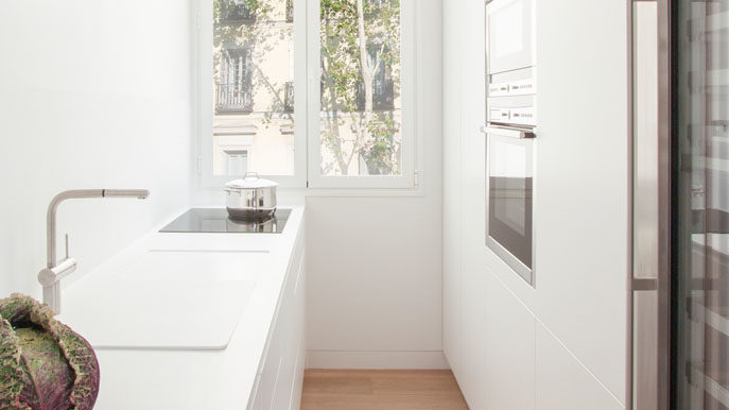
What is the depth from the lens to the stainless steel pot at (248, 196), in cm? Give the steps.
Edge pixels: (225, 198), (277, 198)
Actual size across the line of sight ~ 20.8 cm
Apparent size = 277 - 225 = 52 px
Focal length ~ 700 px
Depth = focal length * actual size / apparent size = 700 * 20.8 / 52 = 280.0 cm
